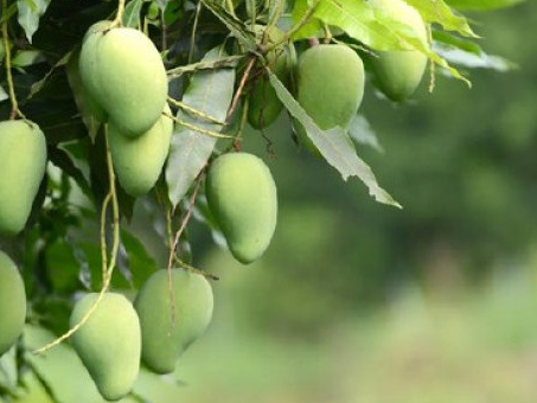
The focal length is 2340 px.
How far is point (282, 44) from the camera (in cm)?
218.5
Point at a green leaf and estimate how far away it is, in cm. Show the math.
Location: (192, 140)
Endpoints: (172, 203), (221, 50)
Span in the image = √((221 - 172)² + (203 - 50)²) = 161 px
Real span ≈ 14.9 cm
Depth = focal length · real span / span in the image = 2340 · 14.9 / 161 = 216.6 cm
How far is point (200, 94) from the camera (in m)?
2.18
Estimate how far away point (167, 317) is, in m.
2.23
